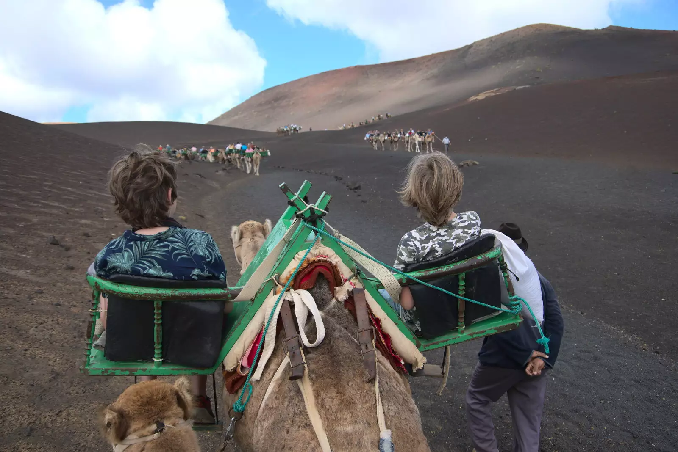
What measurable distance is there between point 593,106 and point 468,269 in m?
29.1

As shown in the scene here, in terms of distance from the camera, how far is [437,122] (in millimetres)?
35500

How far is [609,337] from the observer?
538cm

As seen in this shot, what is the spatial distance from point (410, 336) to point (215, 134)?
5579 cm

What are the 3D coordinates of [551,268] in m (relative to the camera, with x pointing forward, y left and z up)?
(7.76, -4.10, -0.82)

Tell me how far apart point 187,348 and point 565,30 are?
8098 cm

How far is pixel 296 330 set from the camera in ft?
6.51

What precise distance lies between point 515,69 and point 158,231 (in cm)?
6160

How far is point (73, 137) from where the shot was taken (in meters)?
19.9

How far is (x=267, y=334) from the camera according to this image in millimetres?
2043

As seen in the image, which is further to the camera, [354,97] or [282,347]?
[354,97]

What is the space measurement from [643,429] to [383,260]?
4868 millimetres

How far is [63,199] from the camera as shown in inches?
380

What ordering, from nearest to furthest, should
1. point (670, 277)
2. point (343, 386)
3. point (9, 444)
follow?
point (343, 386)
point (9, 444)
point (670, 277)

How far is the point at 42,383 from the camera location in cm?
391

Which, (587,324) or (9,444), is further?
(587,324)

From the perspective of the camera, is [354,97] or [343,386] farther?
[354,97]

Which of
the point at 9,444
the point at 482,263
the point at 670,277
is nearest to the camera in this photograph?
the point at 482,263

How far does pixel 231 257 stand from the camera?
27.5ft

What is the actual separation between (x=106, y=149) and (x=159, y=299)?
21747 millimetres

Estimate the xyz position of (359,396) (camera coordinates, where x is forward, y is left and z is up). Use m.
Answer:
(1.78, -0.09, -0.76)

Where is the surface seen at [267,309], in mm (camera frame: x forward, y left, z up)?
(2119, 376, -439)

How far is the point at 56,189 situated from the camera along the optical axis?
405 inches
